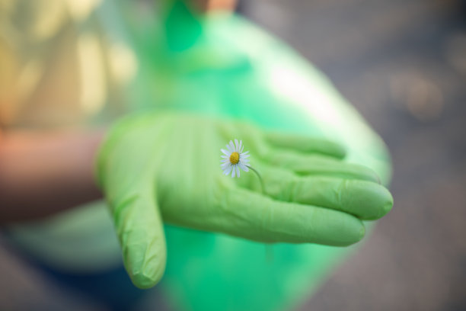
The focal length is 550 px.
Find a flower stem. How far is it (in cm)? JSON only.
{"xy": [260, 178], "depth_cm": 33.7}
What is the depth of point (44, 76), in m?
0.46
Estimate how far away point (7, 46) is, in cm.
43.1
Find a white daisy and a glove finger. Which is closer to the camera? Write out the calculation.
White daisy: pixel (234, 158), depth: about 28.5 cm
Glove finger: pixel (284, 221), depth: about 31.7 cm
Compare the depths: 28.5 < 31.7
Answer: white daisy
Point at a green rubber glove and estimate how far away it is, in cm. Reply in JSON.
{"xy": [223, 202], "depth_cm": 34.0}
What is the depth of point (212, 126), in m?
0.38
